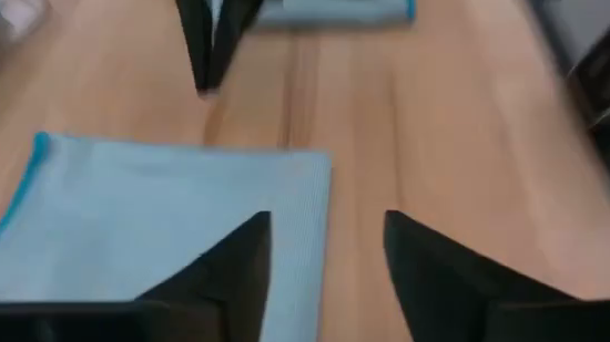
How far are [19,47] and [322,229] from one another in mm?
283

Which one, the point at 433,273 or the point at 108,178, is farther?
the point at 108,178

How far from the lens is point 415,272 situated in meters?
0.084

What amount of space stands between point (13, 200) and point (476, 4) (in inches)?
14.00

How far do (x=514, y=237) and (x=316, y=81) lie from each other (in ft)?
0.500

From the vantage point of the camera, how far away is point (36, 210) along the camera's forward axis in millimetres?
199

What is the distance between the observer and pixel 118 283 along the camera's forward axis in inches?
6.96

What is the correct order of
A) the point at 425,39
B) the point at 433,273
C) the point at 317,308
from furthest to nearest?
the point at 425,39, the point at 317,308, the point at 433,273

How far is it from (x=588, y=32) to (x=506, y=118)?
0.088 m

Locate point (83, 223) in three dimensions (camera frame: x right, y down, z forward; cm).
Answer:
(-12.3, 2.9, 19.5)

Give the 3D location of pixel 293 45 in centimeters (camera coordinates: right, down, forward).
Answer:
(-0.9, -9.5, 26.9)

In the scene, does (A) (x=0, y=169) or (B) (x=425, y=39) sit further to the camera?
(B) (x=425, y=39)

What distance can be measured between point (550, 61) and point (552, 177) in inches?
4.01

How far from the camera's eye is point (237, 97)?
0.797ft

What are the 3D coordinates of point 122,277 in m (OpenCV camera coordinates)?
(-0.092, 0.054, 0.179)

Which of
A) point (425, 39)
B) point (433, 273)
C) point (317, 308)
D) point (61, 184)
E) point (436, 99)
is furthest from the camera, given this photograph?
point (425, 39)

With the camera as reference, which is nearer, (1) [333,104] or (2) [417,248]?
(2) [417,248]

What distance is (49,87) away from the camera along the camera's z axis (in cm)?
25.2

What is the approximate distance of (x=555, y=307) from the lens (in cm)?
4.6

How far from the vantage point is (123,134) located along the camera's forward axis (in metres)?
0.228

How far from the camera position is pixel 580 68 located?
216 mm

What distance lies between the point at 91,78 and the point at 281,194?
0.568 feet

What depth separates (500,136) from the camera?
22.2 centimetres
